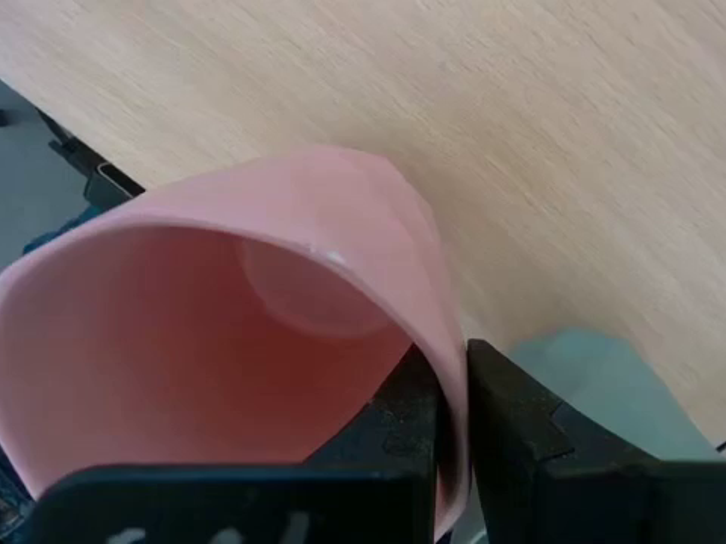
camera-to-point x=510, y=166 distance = 17.5 cm.
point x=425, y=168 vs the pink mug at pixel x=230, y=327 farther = Point x=425, y=168.
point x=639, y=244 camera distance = 17.2 cm.
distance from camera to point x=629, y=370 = 17.5 cm.
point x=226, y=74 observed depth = 19.3 cm.
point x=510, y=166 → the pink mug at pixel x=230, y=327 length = 11.1 cm.
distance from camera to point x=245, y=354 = 15.8 cm.
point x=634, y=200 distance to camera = 16.8 cm.
